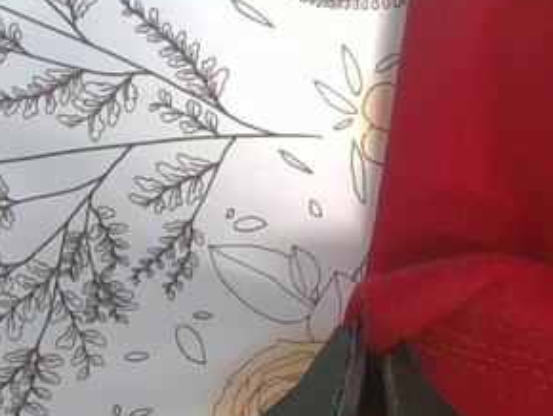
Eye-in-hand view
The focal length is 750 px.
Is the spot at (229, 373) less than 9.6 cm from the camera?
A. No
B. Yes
A
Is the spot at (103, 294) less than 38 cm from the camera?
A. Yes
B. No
A
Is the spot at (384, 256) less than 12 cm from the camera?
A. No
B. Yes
A
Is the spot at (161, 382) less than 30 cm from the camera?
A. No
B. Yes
B
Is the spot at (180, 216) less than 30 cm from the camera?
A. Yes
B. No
A
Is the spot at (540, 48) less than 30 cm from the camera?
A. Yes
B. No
A
